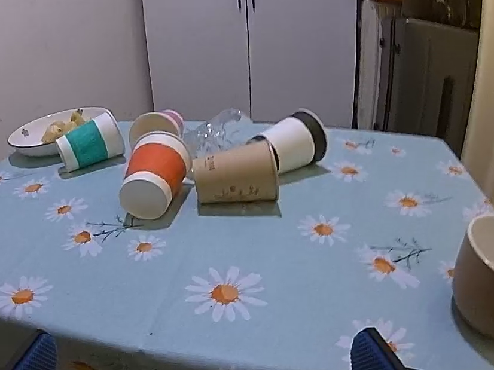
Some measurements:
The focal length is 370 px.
- If the left and right halves of the photo were swapped, would the beige mug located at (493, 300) end up in the left half?
- yes
- If this image were shown on a transparent display and viewed from its back, is the brown paper cup located at (243, 174) to the left or right of the beige mug?
- right
- In a camera frame with z pointing forward, is the z-offset from the brown paper cup located at (243, 174) to the beige mug positive or negative?
- negative
- Suppose a light puff of air blows the brown paper cup located at (243, 174) slightly toward the camera's left. Do the brown paper cup located at (243, 174) and the teal-banded cup located at (94, 141) end up further apart or closer together?
- closer together
- Suppose the beige mug and the teal-banded cup located at (94, 141) were aligned directly in front of the lens, one behind the other. Which would be hidden, the teal-banded cup located at (94, 141) or the beige mug?
- the teal-banded cup
